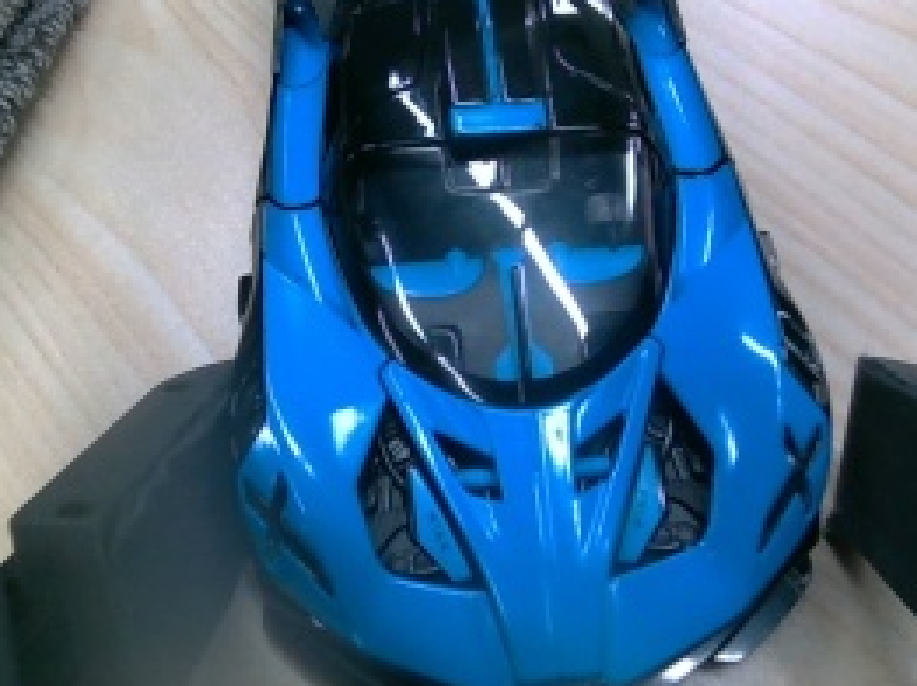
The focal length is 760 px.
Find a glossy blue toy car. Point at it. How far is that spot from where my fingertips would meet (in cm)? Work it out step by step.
Where the fingertips would meet: pixel (542, 400), depth ≈ 11.2 cm
Glossy blue toy car: pixel (530, 453), depth ≈ 8.3 cm
Forward = object depth - fingertip depth = 8.3 - 11.2 = -2.9 cm
Right of the fingertips ≈ -0.4 cm
Down from the fingertips ≈ 0.4 cm
Total distance = sqrt(forward^2 + right^2 + down^2) = sqrt((-2.9)^2 + (-0.4)^2 + 0.4^2) = 3.0 cm
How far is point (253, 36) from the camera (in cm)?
15.0
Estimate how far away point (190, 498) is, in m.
0.07
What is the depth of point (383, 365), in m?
0.09
